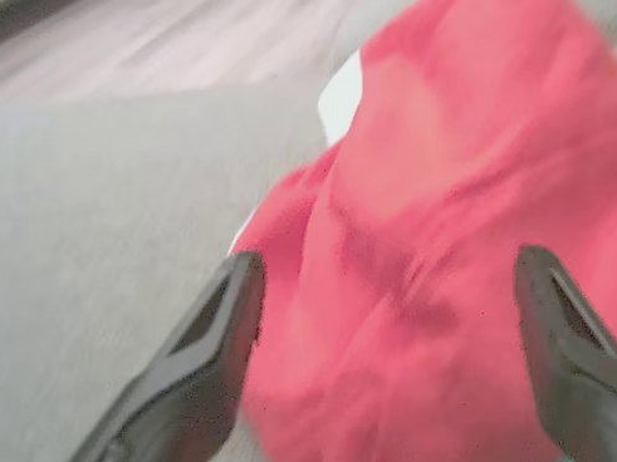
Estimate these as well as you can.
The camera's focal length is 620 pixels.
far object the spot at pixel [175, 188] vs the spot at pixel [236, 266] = the spot at pixel [175, 188]
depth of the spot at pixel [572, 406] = 77 mm
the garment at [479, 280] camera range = 118 mm
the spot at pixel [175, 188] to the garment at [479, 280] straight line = 222 mm
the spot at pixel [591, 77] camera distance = 149 mm
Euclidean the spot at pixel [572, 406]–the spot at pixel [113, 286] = 215 mm
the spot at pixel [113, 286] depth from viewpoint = 261 mm
